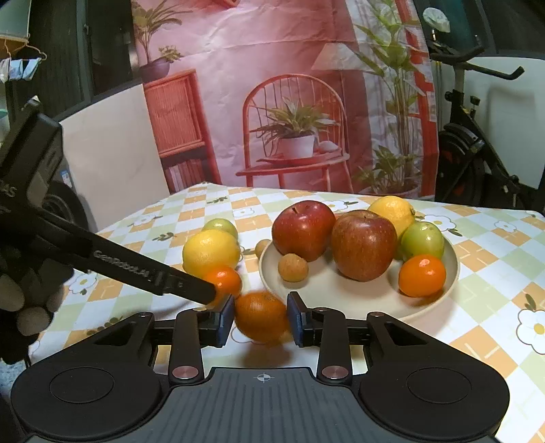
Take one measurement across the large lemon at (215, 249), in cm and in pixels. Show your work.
Physical span ≈ 6.0 cm
Edges: (182, 260), (238, 243)
Span in pixels = √((238 − 182)² + (260 − 243)²) = 59 px
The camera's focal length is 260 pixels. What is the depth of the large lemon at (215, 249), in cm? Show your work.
Distance = focal length × physical span ÷ span in pixels = 260 × 6.0 ÷ 59 = 26.4 cm
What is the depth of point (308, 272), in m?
0.250
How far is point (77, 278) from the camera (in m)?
0.332
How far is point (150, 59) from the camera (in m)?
0.701
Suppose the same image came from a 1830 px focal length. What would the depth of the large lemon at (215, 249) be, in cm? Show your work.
Distance = focal length × physical span ÷ span in pixels = 1830 × 6.0 ÷ 59 = 186.1 cm
